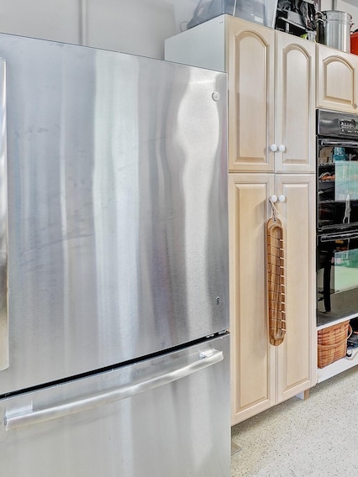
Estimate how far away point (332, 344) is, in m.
2.670
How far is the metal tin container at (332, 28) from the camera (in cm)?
252.0
